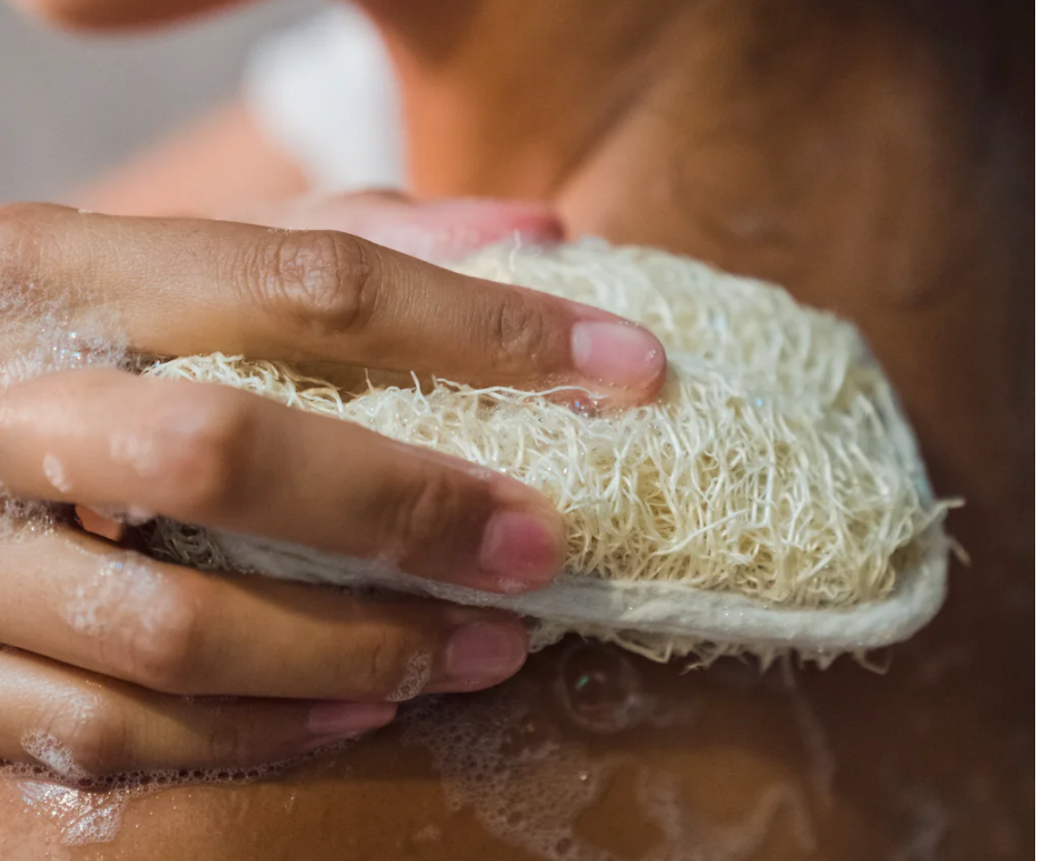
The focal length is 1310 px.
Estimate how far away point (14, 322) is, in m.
0.18
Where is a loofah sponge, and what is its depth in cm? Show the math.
Location: (666, 478)
Endpoints: (151, 371), (944, 506)
Size in the image = sqrt((944 - 151)^2 + (506 - 371)^2) = 804 px
Real size: about 11.5 cm
Depth = focal length * real size / size in the image = 1310 * 11.5 / 804 = 18.7 cm
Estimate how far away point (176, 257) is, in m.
0.18
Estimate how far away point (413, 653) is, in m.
0.17
